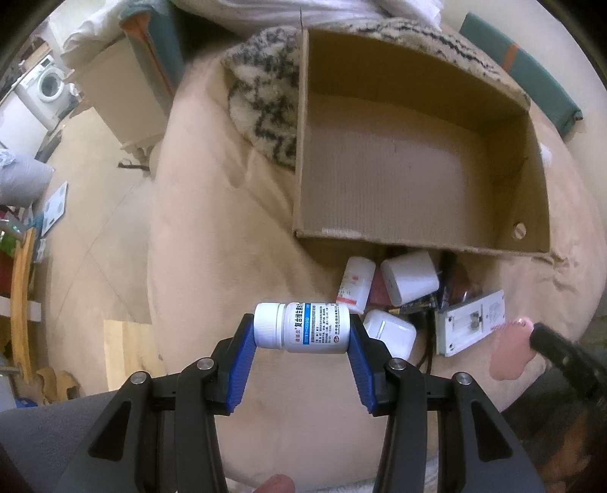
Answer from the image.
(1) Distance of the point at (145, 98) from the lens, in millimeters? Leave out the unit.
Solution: 468
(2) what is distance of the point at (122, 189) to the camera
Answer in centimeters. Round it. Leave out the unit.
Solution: 77
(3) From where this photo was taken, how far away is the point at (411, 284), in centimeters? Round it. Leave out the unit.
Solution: 18
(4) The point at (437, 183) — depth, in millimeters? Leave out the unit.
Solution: 237
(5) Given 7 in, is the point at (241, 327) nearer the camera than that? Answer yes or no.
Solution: yes
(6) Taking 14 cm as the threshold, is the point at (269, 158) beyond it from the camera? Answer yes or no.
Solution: yes
